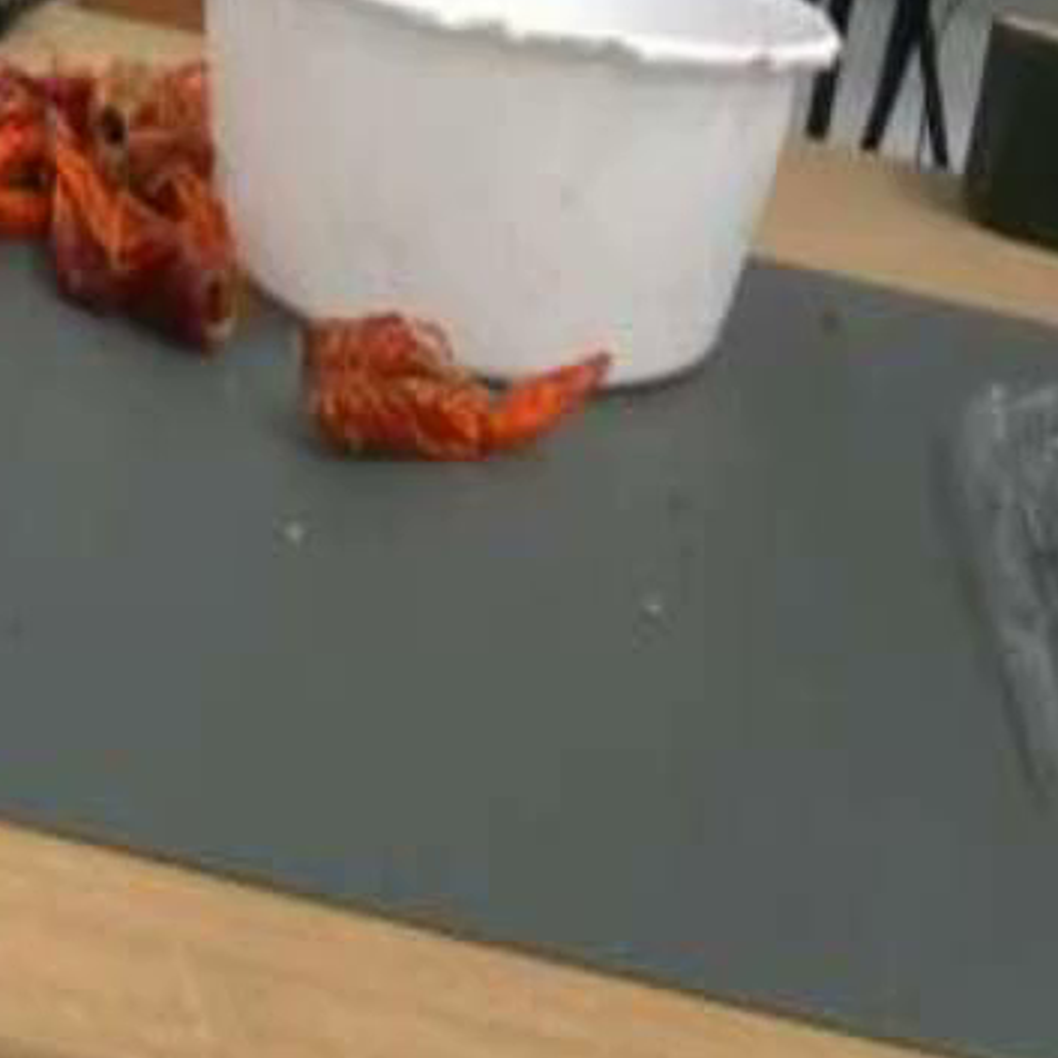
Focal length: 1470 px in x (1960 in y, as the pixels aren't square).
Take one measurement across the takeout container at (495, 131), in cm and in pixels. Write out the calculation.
Real size ≈ 18.1 cm
Edge pixels: (208, 42), (758, 214)
Size in pixels = √((758 - 208)² + (214 - 42)²) = 576 px
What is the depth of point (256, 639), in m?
0.33
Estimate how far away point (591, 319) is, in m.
0.45
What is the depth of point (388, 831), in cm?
28.1
